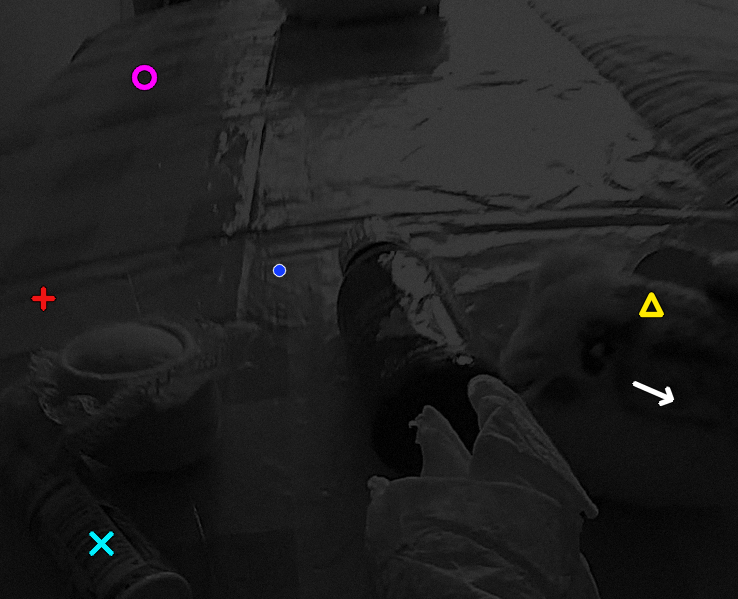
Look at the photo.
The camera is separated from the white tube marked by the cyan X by 15 cm.
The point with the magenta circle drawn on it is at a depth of 60 cm.
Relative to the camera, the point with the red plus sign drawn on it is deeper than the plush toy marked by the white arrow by 14 cm.
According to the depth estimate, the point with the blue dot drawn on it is 30 cm from the camera.
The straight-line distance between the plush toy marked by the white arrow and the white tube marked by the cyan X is 16 cm.
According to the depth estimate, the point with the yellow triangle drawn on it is 17 cm from the camera.
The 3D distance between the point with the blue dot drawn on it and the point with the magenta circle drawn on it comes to 42 cm.
